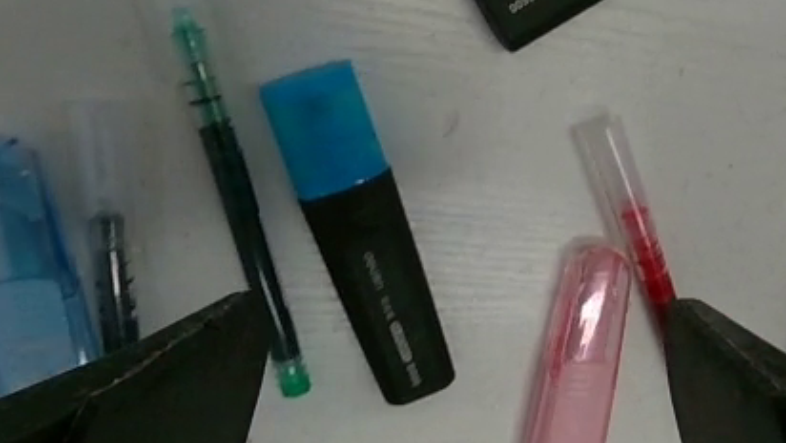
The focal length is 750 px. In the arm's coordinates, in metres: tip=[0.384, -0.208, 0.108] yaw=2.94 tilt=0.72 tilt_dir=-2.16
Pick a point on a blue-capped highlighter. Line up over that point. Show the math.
Blue-capped highlighter: pixel (357, 232)
Spot straight below the gripper: (396, 235)
Offset right in the picture: about -0.011 m
Offset up in the picture: about 0.003 m
Picture right, in the arm's axes = (cos(yaw), sin(yaw)) = (cos(2.94), sin(2.94)) = (-0.980, 0.200)
Picture up, in the arm's axes = (-sin(yaw), cos(yaw)) = (-0.200, -0.980)
Move = offset right * picture right + offset up * picture up = -0.011 * (-0.980, 0.200) + 0.003 * (-0.200, -0.980) = (0.010, -0.005) m
Target = tip + move = (0.384, -0.208) + (0.010, -0.005) = (0.394, -0.213) m
Distance to move = sqrt(0.010^2 + (-0.005)^2) = 0.011 m
Lined up to begin with (within 0.02 m)? 0.011 < 0.02, so yes
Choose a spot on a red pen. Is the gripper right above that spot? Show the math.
Red pen: pixel (628, 222)
Spot straight below the gripper: (396, 235)
Offset right in the picture: about 0.077 m
Offset up in the picture: about -0.003 m
Picture right, in the arm's axes = (cos(yaw), sin(yaw)) = (cos(2.94), sin(2.94)) = (-0.980, 0.200)
Picture up, in the arm's axes = (-sin(yaw), cos(yaw)) = (-0.200, -0.980)
Move = offset right * picture right + offset up * picture up = 0.077 * (-0.980, 0.200) + (-0.003) * (-0.200, -0.980) = (-0.075, 0.018) m
Target = tip + move = (0.384, -0.208) + (-0.075, 0.018) = (0.309, -0.190) m
Distance to move = sqrt((-0.075)^2 + 0.018^2) = 0.077 m
Lined up (within 0.02 m)? 0.077 >= 0.02, so no
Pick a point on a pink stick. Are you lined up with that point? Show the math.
Pink stick: pixel (577, 365)
Spot straight below the gripper: (396, 235)
Offset right in the picture: about 0.059 m
Offset up in the picture: about -0.048 m
Picture right, in the arm's axes = (cos(yaw), sin(yaw)) = (cos(2.94), sin(2.94)) = (-0.980, 0.200)
Picture up, in the arm's axes = (-sin(yaw), cos(yaw)) = (-0.200, -0.980)
Move = offset right * picture right + offset up * picture up = 0.059 * (-0.980, 0.200) + (-0.048) * (-0.200, -0.980) = (-0.048, 0.059) m
Target = tip + move = (0.384, -0.208) + (-0.048, 0.059) = (0.336, -0.149) m
Distance to move = sqrt((-0.048)^2 + 0.059^2) = 0.076 m
Lined up (within 0.02 m)? 0.076 >= 0.02, so no
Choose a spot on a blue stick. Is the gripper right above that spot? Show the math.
Blue stick: pixel (18, 270)
Spot straight below the gripper: (396, 235)
Offset right in the picture: about -0.098 m
Offset up in the picture: about -0.003 m
Picture right, in the arm's axes = (cos(yaw), sin(yaw)) = (cos(2.94), sin(2.94)) = (-0.980, 0.200)
Picture up, in the arm's axes = (-sin(yaw), cos(yaw)) = (-0.200, -0.980)
Move = offset right * picture right + offset up * picture up = -0.098 * (-0.980, 0.200) + (-0.003) * (-0.200, -0.980) = (0.097, -0.017) m
Target = tip + move = (0.384, -0.208) + (0.097, -0.017) = (0.481, -0.225) m
Distance to move = sqrt(0.097^2 + (-0.017)^2) = 0.098 m
Lined up (within 0.02 m)? 0.098 >= 0.02, so no
